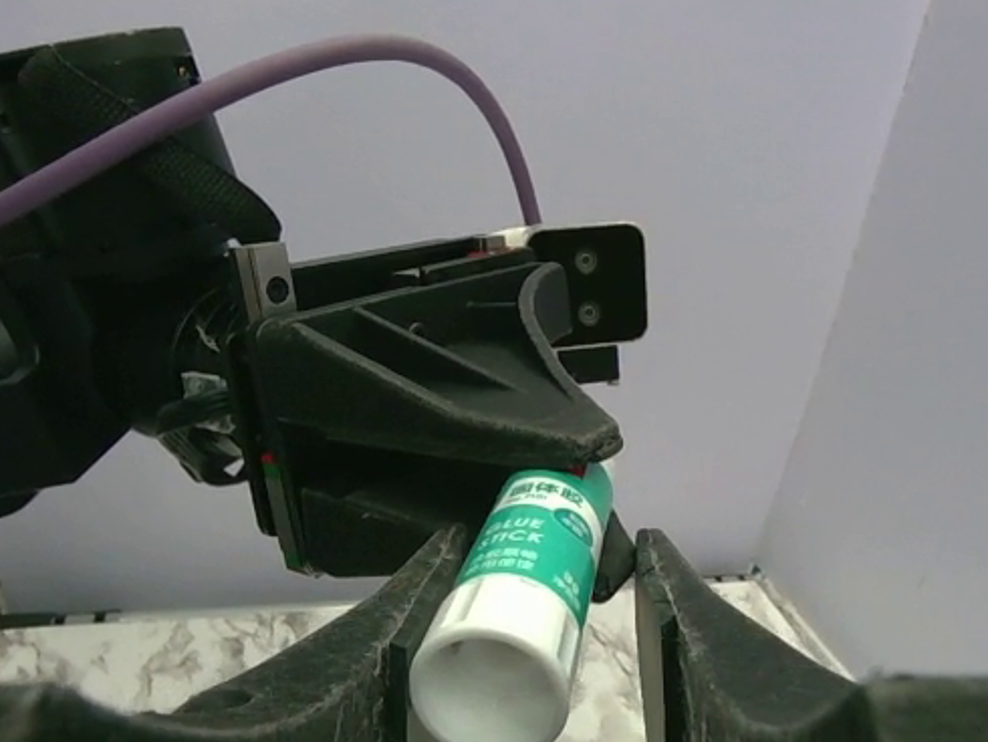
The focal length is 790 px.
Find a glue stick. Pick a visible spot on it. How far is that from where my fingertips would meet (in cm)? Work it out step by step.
Where the fingertips would meet: pixel (557, 549), depth ≈ 14.9 cm
Glue stick: pixel (490, 682), depth ≈ 9.3 cm
Ahead = object depth − fingertip depth = 9.3 − 14.9 = -5.6 cm
Right of the fingertips ≈ -0.6 cm
Down from the fingertips ≈ 0.9 cm
Total distance = √(ahead² + right² + down²) = √((-5.6)² + (-0.6)² + 0.9²) = 5.7 cm
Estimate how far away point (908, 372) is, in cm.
71.1
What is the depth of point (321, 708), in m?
0.069
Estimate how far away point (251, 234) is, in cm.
23.0
